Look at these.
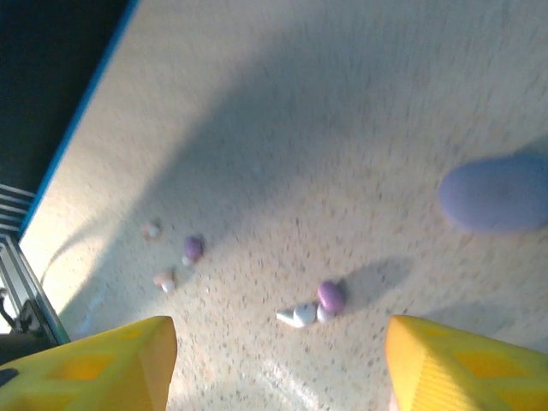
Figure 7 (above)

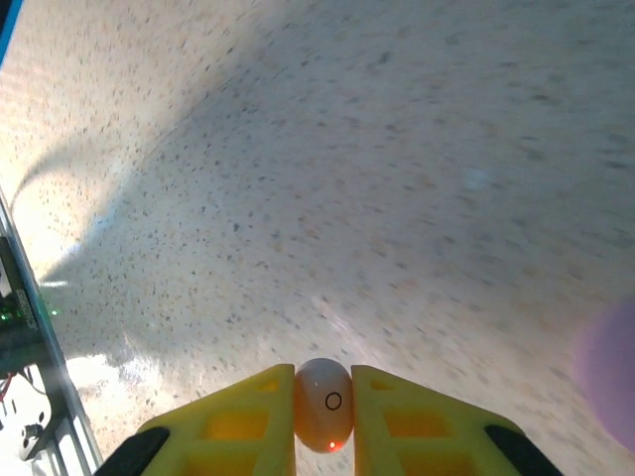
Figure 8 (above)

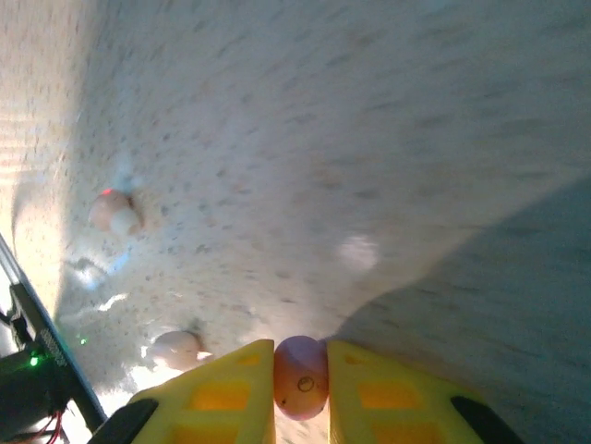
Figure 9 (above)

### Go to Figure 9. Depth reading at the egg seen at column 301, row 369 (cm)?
Maybe 8.7 centimetres.

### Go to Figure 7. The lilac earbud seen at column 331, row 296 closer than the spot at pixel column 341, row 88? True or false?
True.

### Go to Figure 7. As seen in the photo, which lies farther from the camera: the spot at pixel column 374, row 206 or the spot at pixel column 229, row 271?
My answer is the spot at pixel column 229, row 271.

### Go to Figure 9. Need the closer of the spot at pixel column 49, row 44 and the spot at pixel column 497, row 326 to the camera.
The nearer one is the spot at pixel column 497, row 326.

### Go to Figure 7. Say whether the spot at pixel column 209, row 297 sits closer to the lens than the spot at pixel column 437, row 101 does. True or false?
False.

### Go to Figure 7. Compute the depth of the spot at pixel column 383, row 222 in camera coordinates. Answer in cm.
Approximately 23.2 centimetres.

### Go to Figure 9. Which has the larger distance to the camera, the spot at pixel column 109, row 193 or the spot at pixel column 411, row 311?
Probably the spot at pixel column 109, row 193.

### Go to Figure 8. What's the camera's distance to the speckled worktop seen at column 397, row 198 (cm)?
15.2 centimetres, roughly.

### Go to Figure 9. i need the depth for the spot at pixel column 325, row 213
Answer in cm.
It's roughly 9.0 centimetres from the lens.

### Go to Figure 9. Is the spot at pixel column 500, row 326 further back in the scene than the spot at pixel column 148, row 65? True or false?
False.

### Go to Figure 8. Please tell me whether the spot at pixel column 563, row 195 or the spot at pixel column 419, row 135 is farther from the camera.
The spot at pixel column 419, row 135, by depth.

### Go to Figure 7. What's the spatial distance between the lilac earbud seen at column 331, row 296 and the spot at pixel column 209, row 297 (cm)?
They're about 12.6 centimetres apart.

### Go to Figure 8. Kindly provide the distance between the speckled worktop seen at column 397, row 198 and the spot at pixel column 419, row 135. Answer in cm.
Close to 2.5 centimetres.

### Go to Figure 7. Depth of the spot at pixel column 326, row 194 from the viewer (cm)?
That's 26.4 centimetres.

